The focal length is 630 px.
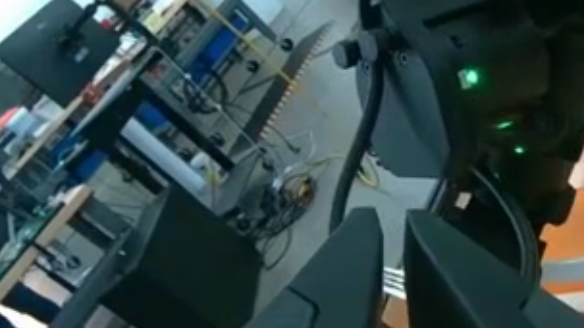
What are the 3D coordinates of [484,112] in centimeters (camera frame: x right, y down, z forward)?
(7.8, -2.1, 24.7)

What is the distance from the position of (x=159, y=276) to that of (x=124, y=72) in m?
1.652

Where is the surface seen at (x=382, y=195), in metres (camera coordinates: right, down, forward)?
(0.386, 0.131, 2.622)

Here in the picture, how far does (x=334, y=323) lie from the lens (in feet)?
0.217

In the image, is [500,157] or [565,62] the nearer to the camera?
[565,62]

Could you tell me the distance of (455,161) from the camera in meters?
0.240

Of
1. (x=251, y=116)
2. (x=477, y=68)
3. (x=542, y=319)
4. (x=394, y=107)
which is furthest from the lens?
(x=251, y=116)

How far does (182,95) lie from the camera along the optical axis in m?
3.998

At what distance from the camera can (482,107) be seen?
0.801 ft

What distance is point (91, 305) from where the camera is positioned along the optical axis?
274.6cm

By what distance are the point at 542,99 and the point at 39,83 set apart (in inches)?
118.75

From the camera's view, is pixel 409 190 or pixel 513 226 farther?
pixel 409 190

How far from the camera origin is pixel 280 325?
0.066 metres

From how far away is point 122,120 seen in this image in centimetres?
352.8

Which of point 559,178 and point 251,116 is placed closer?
point 559,178

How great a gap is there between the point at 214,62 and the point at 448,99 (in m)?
4.234

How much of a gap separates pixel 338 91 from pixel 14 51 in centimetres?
182.7

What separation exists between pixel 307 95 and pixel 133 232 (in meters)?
1.880

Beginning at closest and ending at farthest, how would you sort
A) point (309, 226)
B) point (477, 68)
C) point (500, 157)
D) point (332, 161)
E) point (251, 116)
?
point (477, 68)
point (500, 157)
point (309, 226)
point (332, 161)
point (251, 116)

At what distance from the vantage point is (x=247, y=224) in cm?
344.6

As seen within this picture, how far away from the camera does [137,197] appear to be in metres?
3.716

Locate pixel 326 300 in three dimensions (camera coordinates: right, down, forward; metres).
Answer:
(0.004, 0.015, 0.072)

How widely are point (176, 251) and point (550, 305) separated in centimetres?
263.5
